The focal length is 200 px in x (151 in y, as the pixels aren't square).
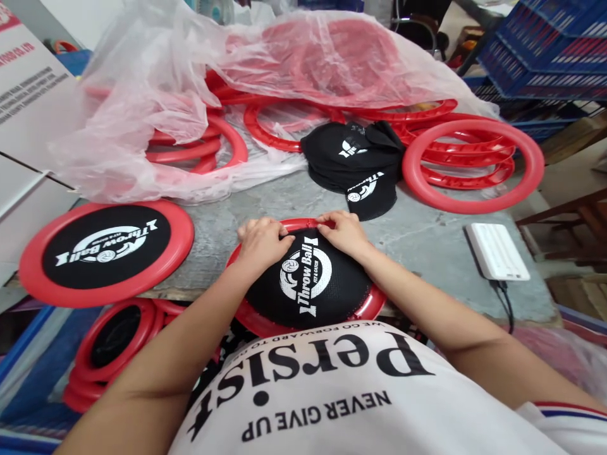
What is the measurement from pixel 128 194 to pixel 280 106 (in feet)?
1.77

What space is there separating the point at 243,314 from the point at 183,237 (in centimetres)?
23.0

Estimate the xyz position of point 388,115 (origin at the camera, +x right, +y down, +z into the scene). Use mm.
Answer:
(237, -410, 554)

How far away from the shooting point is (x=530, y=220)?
1.12m

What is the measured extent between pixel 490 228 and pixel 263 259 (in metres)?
0.46

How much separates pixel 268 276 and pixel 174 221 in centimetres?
24.8

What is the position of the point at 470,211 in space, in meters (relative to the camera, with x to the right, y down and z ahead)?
(0.381, -0.049, 0.455)

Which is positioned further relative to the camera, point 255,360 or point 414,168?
point 414,168

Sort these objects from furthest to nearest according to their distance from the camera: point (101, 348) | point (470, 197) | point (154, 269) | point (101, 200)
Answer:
point (101, 348) > point (470, 197) > point (101, 200) > point (154, 269)

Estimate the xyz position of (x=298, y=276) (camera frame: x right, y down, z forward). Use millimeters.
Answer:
(-9, 118, 360)

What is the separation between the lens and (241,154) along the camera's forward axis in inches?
20.03

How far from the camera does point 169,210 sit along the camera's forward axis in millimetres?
423

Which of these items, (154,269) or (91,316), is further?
(91,316)

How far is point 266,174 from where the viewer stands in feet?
1.54

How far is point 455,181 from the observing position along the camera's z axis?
49.3 centimetres

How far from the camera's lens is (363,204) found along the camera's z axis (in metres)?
0.46

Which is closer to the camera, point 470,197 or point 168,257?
point 168,257

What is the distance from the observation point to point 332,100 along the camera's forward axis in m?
0.53

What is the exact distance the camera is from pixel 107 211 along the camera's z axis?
0.42 metres

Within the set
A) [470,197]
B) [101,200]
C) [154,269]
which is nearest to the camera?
[154,269]

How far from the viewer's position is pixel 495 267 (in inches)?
14.44

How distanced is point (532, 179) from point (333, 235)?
0.48 m

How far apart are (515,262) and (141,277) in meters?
0.69
